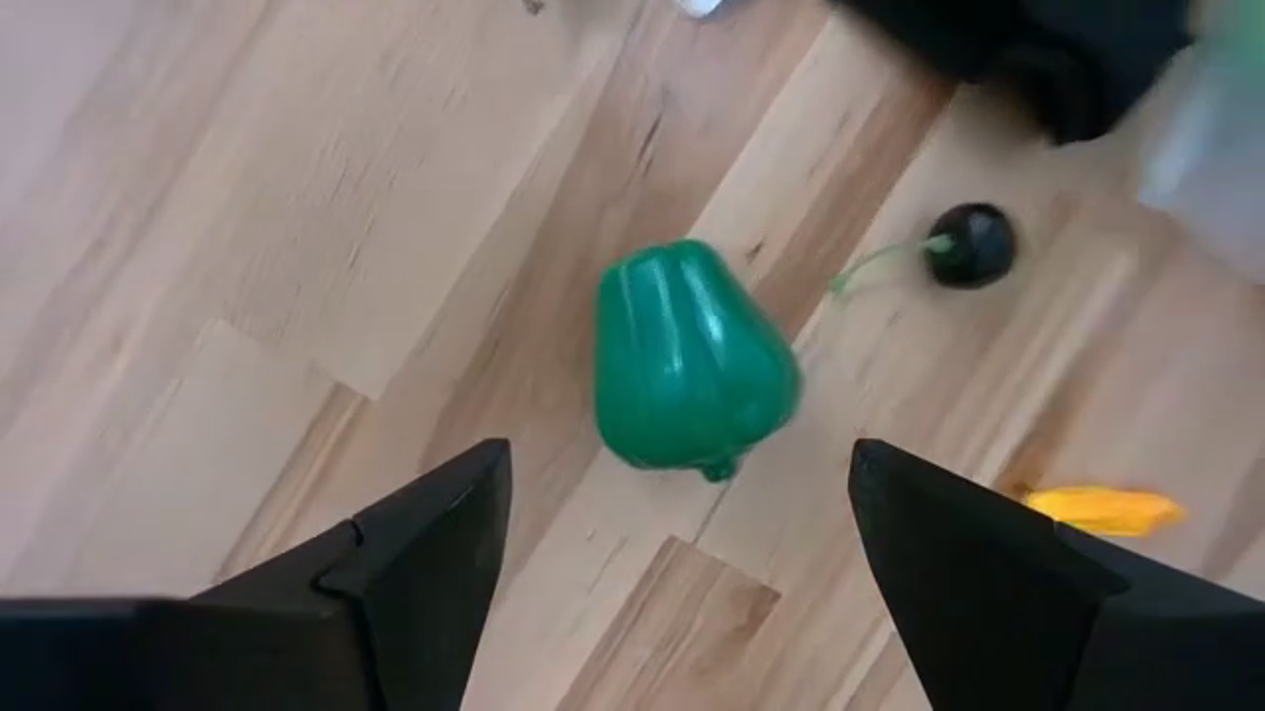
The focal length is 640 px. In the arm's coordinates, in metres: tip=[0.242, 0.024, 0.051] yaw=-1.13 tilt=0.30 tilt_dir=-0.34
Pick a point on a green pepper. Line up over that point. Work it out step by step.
Green pepper: at (690, 364)
Where the gripper would land: (649, 424)
Offset right in the picture ≈ 0.008 m
Offset up in the picture ≈ 0.015 m
Picture right, in the arm's axes = (cos(yaw), sin(yaw)) = (cos(-1.13), sin(-1.13)) = (0.427, -0.904)
Picture up, in the arm's axes = (-sin(yaw), cos(yaw)) = (0.904, 0.427)
Move = offset right × picture right + offset up × picture up = 0.008 × (0.427, -0.904) + 0.015 × (0.904, 0.427) = (0.017, -0.001) m
New position = tip + move = (0.242, 0.024) + (0.017, -0.001) = (0.259, 0.023) m
Distance to move = √(0.017² + (-0.001)²) = 0.017 m
Lined up before the move (within 0.02 m)? 0.017 < 0.02, so yes
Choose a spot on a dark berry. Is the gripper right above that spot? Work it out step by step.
Dark berry: at (971, 241)
Where the gripper would land: (649, 424)
Offset right in the picture ≈ 0.094 m
Offset up in the picture ≈ 0.043 m
Picture right, in the arm's axes = (cos(yaw), sin(yaw)) = (cos(-1.13), sin(-1.13)) = (0.427, -0.904)
Picture up, in the arm's axes = (-sin(yaw), cos(yaw)) = (0.904, 0.427)
Move = offset right × picture right + offset up × picture up = 0.094 × (0.427, -0.904) + 0.043 × (0.904, 0.427) = (0.079, -0.067) m
New position = tip + move = (0.242, 0.024) + (0.079, -0.067) = (0.321, -0.043) m
Distance to move = √(0.079² + (-0.067)²) = 0.104 m
Lined up (within 0.02 m)? 0.104 ≥ 0.02, so no
